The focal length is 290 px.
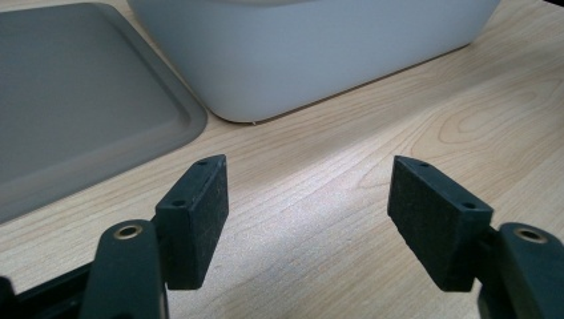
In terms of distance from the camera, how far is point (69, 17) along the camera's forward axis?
25.8 centimetres

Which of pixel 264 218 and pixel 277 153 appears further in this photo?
pixel 277 153

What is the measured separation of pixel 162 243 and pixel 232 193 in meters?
0.09

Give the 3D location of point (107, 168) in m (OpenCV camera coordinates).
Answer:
(-0.094, 0.004, 0.154)

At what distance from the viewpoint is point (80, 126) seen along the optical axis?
171mm

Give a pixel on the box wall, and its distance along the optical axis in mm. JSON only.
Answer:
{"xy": [299, 53], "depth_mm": 162}

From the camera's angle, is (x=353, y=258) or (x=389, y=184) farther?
(x=389, y=184)

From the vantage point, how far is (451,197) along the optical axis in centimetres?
7.2

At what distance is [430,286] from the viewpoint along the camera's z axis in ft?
0.41

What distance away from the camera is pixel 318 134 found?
0.612 ft

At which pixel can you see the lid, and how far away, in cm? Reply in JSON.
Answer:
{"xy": [65, 100], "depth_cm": 18.5}

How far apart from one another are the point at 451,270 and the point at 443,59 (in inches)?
10.28

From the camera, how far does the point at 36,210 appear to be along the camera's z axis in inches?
5.33

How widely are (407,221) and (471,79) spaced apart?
223 millimetres

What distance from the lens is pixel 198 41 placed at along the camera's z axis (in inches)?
5.82

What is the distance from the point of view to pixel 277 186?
0.16 metres

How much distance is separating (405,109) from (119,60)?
0.22 meters

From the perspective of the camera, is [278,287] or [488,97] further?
[488,97]

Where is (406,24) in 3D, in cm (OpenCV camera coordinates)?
(8.8, -9.6, 20.2)
